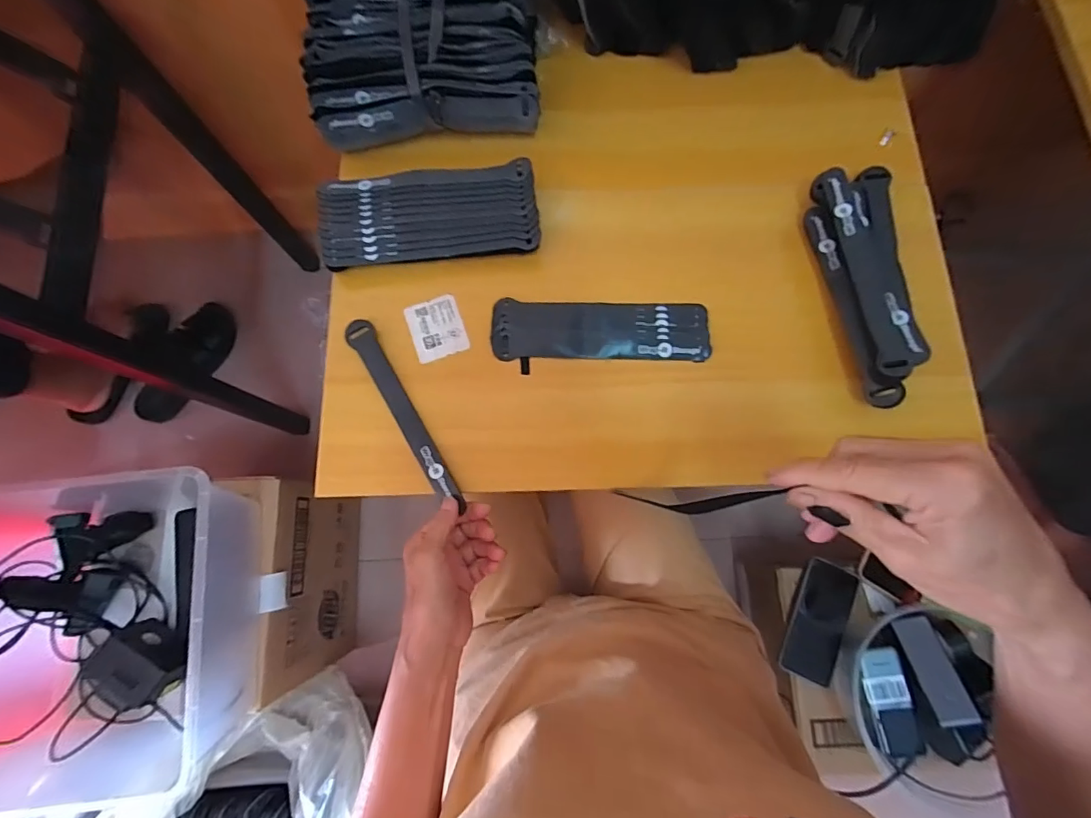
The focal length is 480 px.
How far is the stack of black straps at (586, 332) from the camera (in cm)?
45.1
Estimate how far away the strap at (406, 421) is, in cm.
42.9
